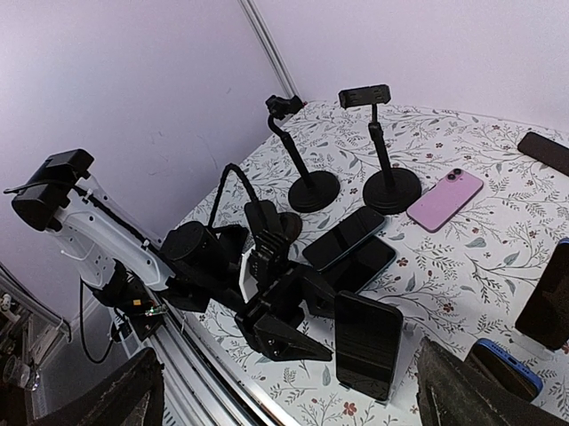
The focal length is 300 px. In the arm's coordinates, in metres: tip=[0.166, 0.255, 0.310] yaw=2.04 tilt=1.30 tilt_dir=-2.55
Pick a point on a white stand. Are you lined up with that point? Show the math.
White stand: pixel (522, 341)
Spot straight below the gripper: below the picture
Error right in the picture ≈ 0.182 m
Error up in the picture ≈ 0.057 m
Picture right, in the arm's axes = (cos(yaw), sin(yaw)) = (cos(2.04), sin(2.04)) = (-0.452, 0.892)
Picture up, in the arm's axes = (-sin(yaw), cos(yaw)) = (-0.892, -0.452)
Move = error right * picture right + error up * picture up = 0.182 * (-0.452, 0.892) + 0.057 * (-0.892, -0.452) = (-0.133, 0.137) m
Goal = tip + move = (0.166, 0.255) + (-0.133, 0.137) = (0.033, 0.392) m
Distance to move = sqrt((-0.133)^2 + 0.137^2) = 0.191 m
Lined up (within 0.02 m)? 0.191 >= 0.02, so no
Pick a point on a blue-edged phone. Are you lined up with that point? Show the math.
Blue-edged phone: pixel (486, 357)
Spot straight below the gripper: below the picture
Error right in the picture ≈ 0.098 m
Error up in the picture ≈ 0.022 m
Picture right, in the arm's axes = (cos(yaw), sin(yaw)) = (cos(2.04), sin(2.04)) = (-0.452, 0.892)
Picture up, in the arm's axes = (-sin(yaw), cos(yaw)) = (-0.892, -0.452)
Move = error right * picture right + error up * picture up = 0.098 * (-0.452, 0.892) + 0.022 * (-0.892, -0.452) = (-0.064, 0.077) m
Goal = tip + move = (0.166, 0.255) + (-0.064, 0.077) = (0.102, 0.332) m
Distance to move = sqrt((-0.064)^2 + 0.077^2) = 0.100 m
Lined up (within 0.02 m)? 0.100 >= 0.02, so no
